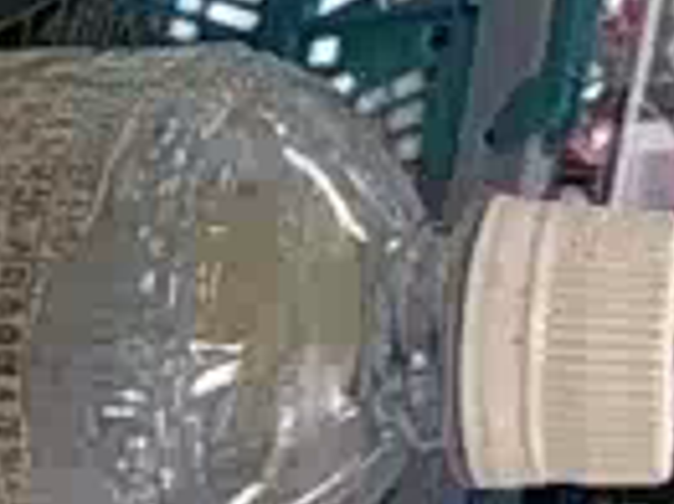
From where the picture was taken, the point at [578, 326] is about 13 centimetres away.
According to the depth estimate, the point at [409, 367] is 14 centimetres from the camera.
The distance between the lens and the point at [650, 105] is 136 centimetres.
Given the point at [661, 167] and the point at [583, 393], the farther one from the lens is the point at [661, 167].
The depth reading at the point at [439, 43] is 42 centimetres.
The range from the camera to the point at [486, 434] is 13 centimetres.
